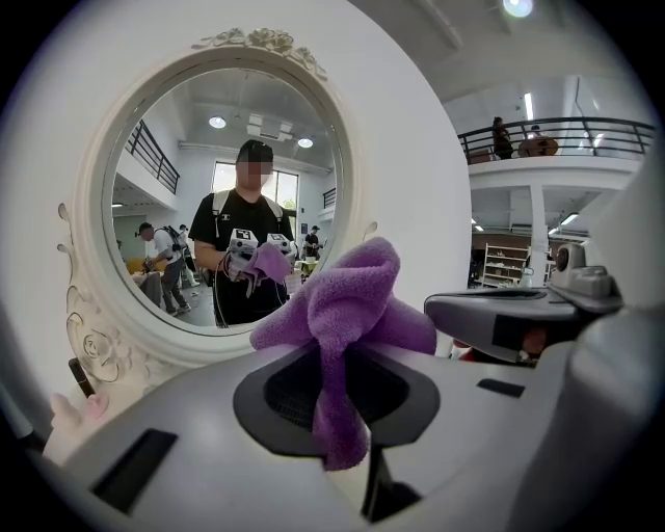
Judging from the image, how far is the purple cloth at (347, 312) from point (347, 320) in centimetres? Answer in a sentence.
Answer:
The estimated distance from point (347, 320) to the purple cloth at (347, 312) is 0.5cm.
Work out which of the purple cloth at (347, 312) and point (244, 182) is closer to the camera. Answer in a sentence.
Answer:
Depth-wise, of the purple cloth at (347, 312) and point (244, 182), the nearer is the purple cloth at (347, 312).
What's the spatial distance between point (225, 206) and point (236, 253) in centimetres? Tell me briefly.
Answer:
The straight-line distance between point (225, 206) and point (236, 253) is 32.7cm.
how far is it point (422, 134) to point (410, 356)
(in centimetres) Tell me briefly.
Answer:
Going straight from point (422, 134) to point (410, 356) covers 77.7cm.
Along the viewing direction, how far away is point (371, 187) in centimetres? Tell me briefly.
Answer:
The distance from the camera to point (371, 187) is 33.6cm.
Estimate the camera's range to point (225, 206). (in centimetres) Tell me briefly.
Answer:
From the lens, point (225, 206) is about 61.6cm away.
